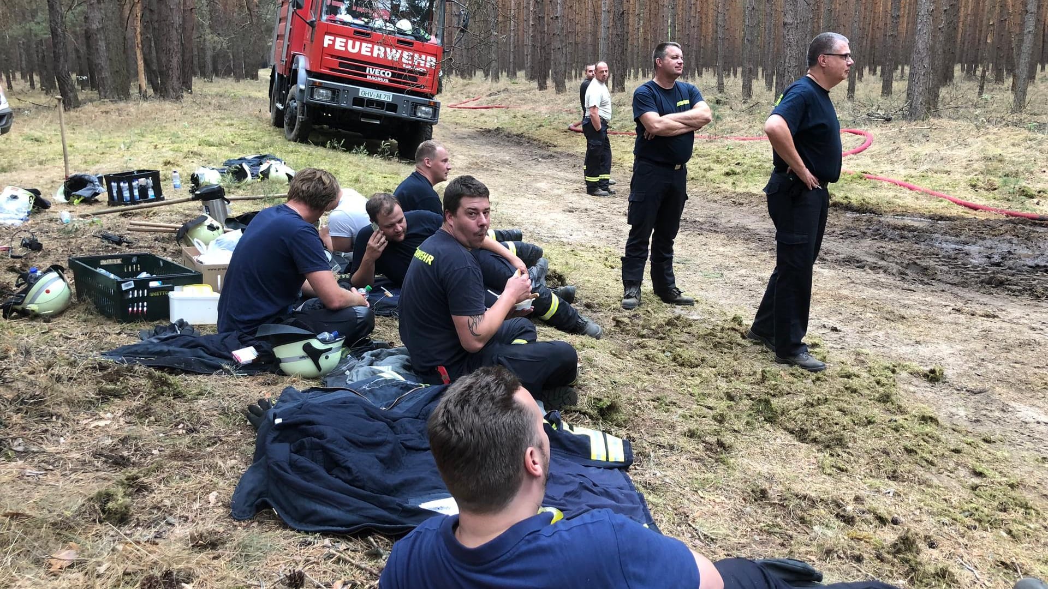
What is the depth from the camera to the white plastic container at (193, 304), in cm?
527.3
